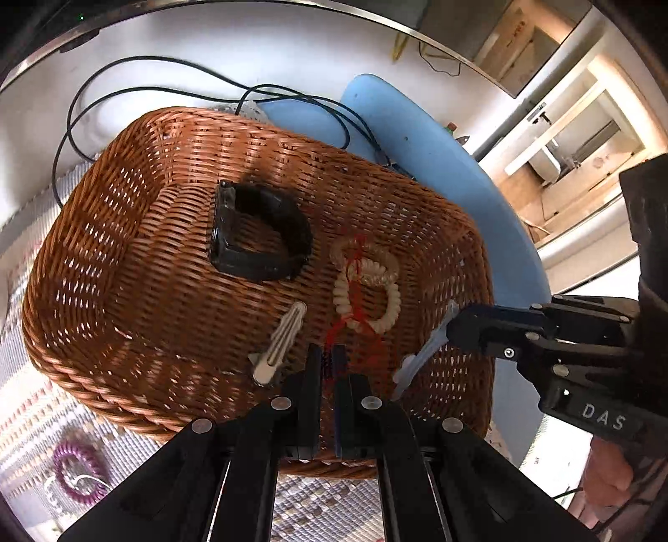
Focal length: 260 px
the spot at pixel <327, 120> camera range: 29 centimeters.
the spot at pixel <360, 76>-the spot at pixel <431, 270> closer to camera: The spot at pixel <431, 270>.
range the spot at pixel <467, 172> to the spot at pixel <443, 306>: 15 centimeters.
